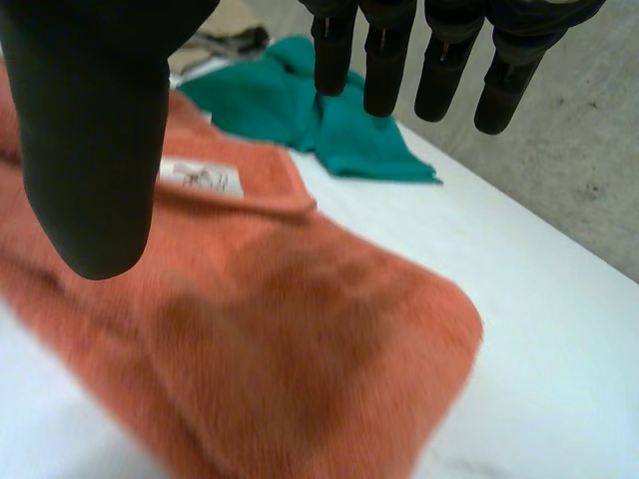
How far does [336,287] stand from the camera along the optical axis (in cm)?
22.6

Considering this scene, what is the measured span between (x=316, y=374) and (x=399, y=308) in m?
0.075

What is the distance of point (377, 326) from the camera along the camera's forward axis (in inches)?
8.44

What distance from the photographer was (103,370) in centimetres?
16.4

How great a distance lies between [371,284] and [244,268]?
81 millimetres

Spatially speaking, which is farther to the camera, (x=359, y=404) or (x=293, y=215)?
(x=293, y=215)

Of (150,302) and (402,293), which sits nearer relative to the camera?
(150,302)

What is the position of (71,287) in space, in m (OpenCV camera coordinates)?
(-0.113, 0.024, 0.180)

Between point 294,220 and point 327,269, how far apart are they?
4.1 cm

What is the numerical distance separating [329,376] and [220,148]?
0.185 m

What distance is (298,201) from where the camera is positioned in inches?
10.08

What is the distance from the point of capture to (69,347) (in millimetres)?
167

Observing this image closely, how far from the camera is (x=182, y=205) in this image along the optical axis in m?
0.232

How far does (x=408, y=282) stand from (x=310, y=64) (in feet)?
1.129

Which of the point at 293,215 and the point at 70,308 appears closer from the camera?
the point at 70,308

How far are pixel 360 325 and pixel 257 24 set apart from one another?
0.534m

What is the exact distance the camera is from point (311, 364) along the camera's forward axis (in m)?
0.184

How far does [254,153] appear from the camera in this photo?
0.968 ft

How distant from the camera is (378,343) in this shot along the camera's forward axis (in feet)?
0.669

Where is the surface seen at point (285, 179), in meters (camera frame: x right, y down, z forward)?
(-0.022, -0.040, 0.276)

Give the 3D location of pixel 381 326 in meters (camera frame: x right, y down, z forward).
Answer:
(0.036, 0.050, 0.215)
